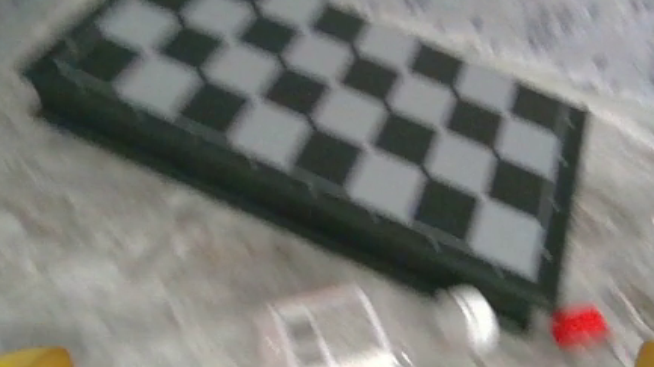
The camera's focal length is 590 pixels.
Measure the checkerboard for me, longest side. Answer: 344 millimetres.
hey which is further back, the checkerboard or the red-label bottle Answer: The checkerboard.
